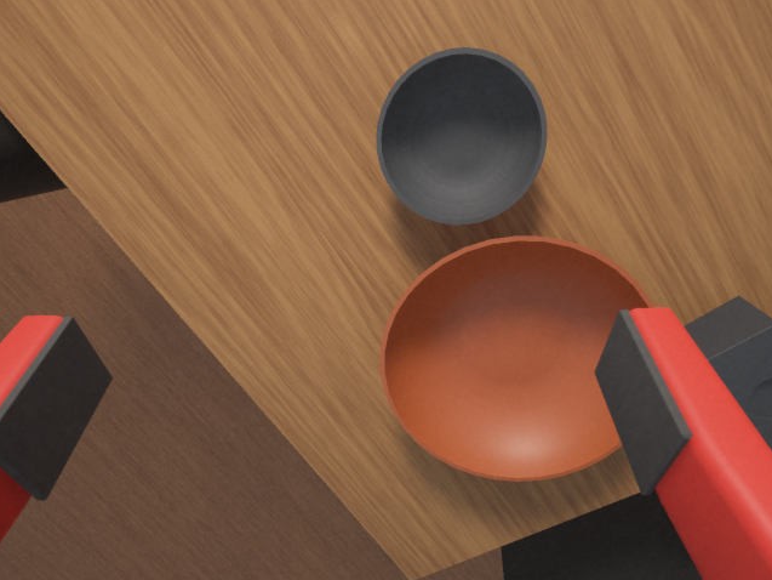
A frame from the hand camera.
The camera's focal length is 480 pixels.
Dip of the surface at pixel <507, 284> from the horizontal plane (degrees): 5
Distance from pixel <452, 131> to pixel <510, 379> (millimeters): 177
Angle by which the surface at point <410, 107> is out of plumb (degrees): 43
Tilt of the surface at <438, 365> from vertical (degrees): 61
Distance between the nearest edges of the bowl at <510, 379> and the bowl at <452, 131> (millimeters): 12
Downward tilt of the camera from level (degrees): 67
